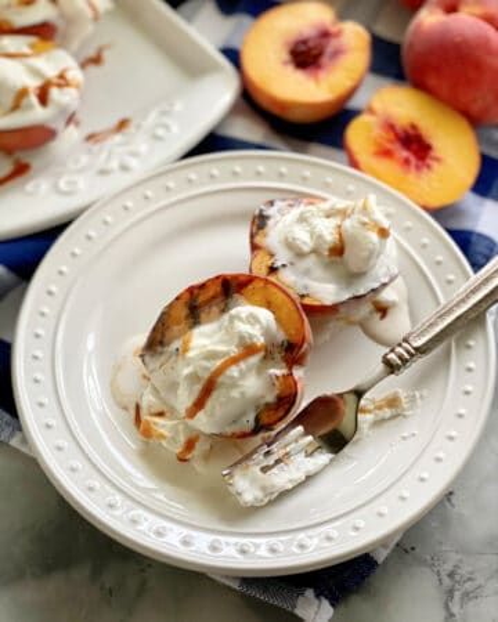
**Tell me the width of the grilled peach half at <222, 303> in the real world.**
approx. 0.067 m

**In this picture, how far from the camera is the grilled peach half at <222, 303>?**
approx. 0.598 m

**The caramel sauce drizzle at <217, 375> — depth?**
approx. 0.576 m

